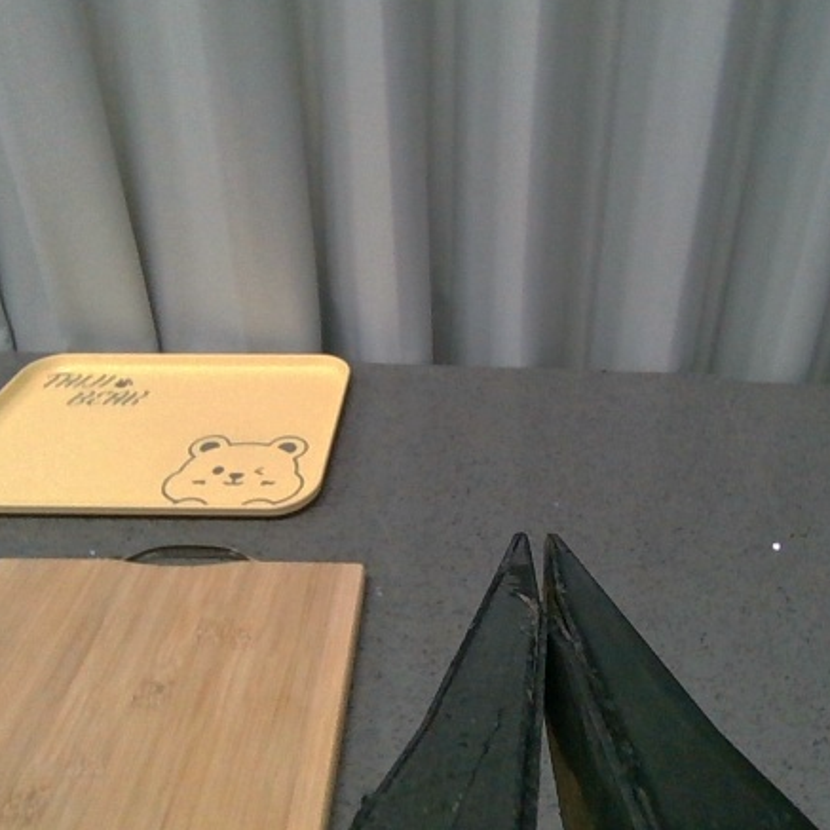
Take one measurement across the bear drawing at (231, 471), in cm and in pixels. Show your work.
Actual size ≈ 9.4 cm
Edge pixels: (179, 470), (299, 473)
Apparent size = √((299 − 179)² + (473 − 470)²) = 120 px
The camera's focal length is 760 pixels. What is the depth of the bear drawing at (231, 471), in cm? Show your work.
Depth = focal length × actual size / apparent size = 760 × 9.4 / 120 = 59.5 cm
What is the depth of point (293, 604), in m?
0.444
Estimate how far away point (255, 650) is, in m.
0.414
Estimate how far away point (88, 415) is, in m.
0.659
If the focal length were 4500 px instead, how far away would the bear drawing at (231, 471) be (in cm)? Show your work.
Depth = focal length × actual size / apparent size = 4500 × 9.4 / 120 = 352.5 cm
